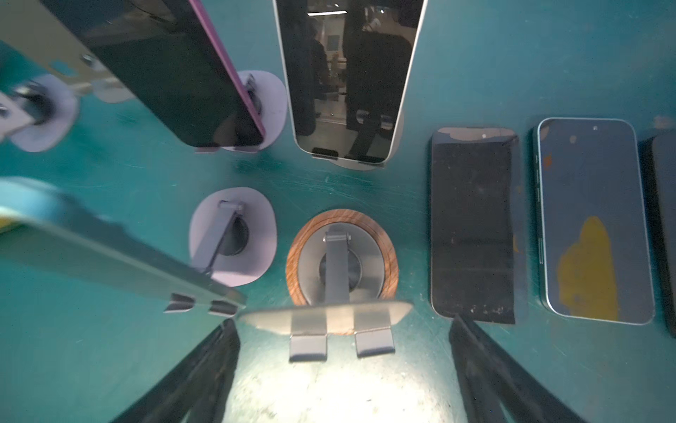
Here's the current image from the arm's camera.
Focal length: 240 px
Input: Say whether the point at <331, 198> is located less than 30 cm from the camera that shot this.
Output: yes
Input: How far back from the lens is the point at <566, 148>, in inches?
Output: 7.8 in
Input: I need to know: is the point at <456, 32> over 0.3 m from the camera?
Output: no
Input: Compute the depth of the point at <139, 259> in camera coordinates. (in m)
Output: 0.086 m
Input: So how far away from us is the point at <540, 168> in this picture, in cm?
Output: 19.6 cm
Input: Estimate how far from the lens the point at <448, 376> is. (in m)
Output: 0.180 m
